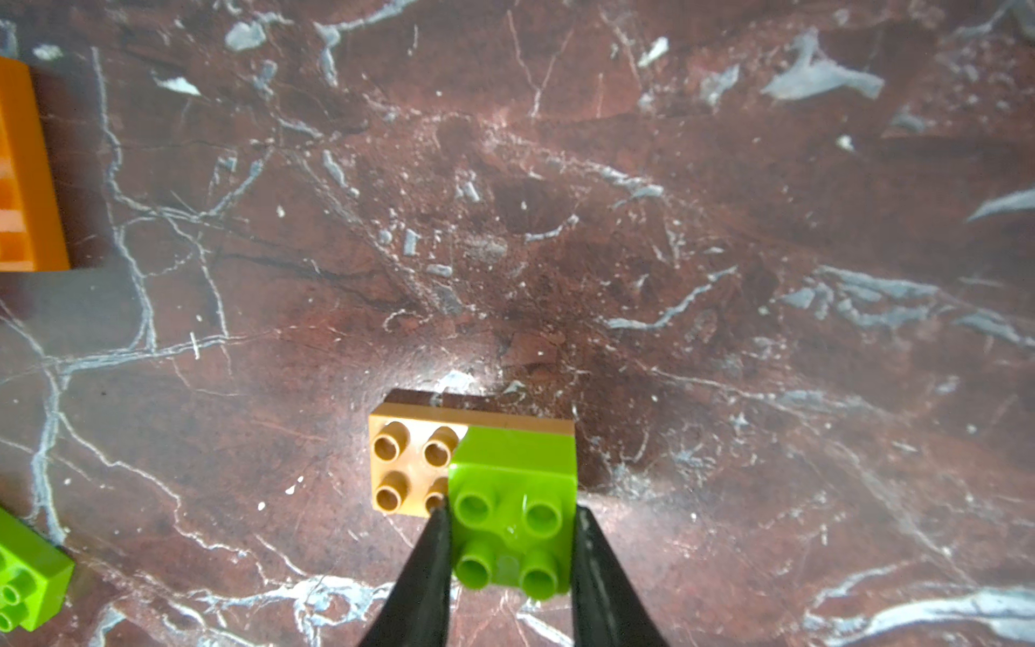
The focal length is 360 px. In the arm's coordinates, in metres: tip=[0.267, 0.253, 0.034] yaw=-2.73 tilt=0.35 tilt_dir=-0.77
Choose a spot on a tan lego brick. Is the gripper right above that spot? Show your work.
Tan lego brick: at (415, 434)
Going straight down, the gripper lands at: (511, 525)
Error right in the image ~ -0.031 m
Error up in the image ~ 0.016 m
Image right, in the arm's axes = (cos(yaw), sin(yaw)) = (cos(-2.73), sin(-2.73)) = (-0.916, -0.400)
Image up, in the arm's axes = (-sin(yaw), cos(yaw)) = (0.400, -0.916)
Move = error right * image right + error up * image up = -0.031 * (-0.916, -0.400) + 0.016 * (0.400, -0.916) = (0.035, -0.002) m
Target = tip + move = (0.267, 0.253) + (0.035, -0.002) = (0.302, 0.251) m
Distance to move = sqrt(0.035**2 + (-0.002)**2) = 0.035 m
Lined up (within 0.02 m)? 0.035 >= 0.02, so no
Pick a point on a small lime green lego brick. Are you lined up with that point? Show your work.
Small lime green lego brick: at (512, 470)
Going straight down, the gripper lands at: (511, 525)
Error right in the image ~ 0.001 m
Error up in the image ~ 0.017 m
Image right, in the arm's axes = (cos(yaw), sin(yaw)) = (cos(-2.73), sin(-2.73)) = (-0.916, -0.400)
Image up, in the arm's axes = (-sin(yaw), cos(yaw)) = (0.400, -0.916)
Move = error right * image right + error up * image up = 0.001 * (-0.916, -0.400) + 0.017 * (0.400, -0.916) = (0.006, -0.016) m
Target = tip + move = (0.267, 0.253) + (0.006, -0.016) = (0.273, 0.237) m
Distance to move = sqrt(0.006**2 + (-0.016)**2) = 0.017 m
Lined up (within 0.02 m)? 0.017 < 0.02, so yes
